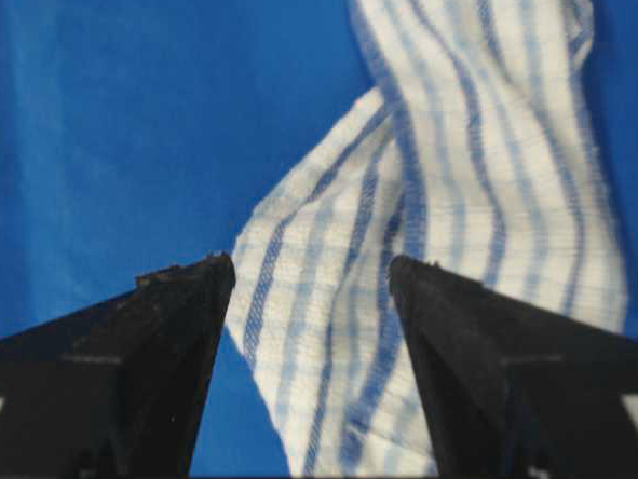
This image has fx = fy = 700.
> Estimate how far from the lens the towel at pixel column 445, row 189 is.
~232 mm
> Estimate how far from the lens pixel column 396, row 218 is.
~239 mm
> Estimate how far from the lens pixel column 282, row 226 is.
~242 mm
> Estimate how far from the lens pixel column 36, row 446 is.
~66 mm
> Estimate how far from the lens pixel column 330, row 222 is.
~239 mm
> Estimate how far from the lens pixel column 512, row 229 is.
~231 mm
